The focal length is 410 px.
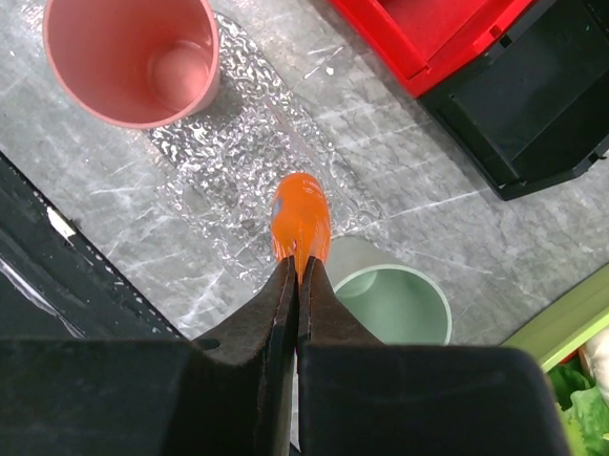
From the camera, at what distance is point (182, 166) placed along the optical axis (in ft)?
1.163

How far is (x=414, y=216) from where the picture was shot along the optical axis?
380mm

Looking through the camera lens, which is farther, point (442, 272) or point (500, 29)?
point (442, 272)

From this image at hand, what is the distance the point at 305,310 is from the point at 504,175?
303mm

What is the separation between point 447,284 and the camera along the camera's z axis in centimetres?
39.9

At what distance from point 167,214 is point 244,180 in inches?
2.88

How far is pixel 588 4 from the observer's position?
34.0 cm

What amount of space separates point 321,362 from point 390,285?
1.083ft

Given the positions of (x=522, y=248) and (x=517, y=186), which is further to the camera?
(x=522, y=248)

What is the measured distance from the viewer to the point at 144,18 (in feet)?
0.874

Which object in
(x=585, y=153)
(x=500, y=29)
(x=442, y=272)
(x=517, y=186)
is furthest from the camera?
(x=442, y=272)

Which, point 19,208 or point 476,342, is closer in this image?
point 19,208

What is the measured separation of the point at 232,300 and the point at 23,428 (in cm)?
36.2

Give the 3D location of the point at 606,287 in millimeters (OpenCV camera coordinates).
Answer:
(274, 54, 365)

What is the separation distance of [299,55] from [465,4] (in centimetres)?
14.7

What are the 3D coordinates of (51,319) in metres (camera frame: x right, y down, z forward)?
(-0.225, 0.081, 0.373)

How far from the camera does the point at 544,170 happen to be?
0.326 m

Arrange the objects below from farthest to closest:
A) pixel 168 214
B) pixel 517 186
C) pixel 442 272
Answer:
pixel 442 272 > pixel 168 214 > pixel 517 186

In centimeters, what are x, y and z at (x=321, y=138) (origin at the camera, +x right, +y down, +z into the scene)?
(1.5, -7.8, 35.7)

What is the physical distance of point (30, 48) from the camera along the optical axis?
12.82 inches

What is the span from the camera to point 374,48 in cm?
31.6

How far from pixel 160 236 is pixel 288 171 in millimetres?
127

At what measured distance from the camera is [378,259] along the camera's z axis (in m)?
0.264
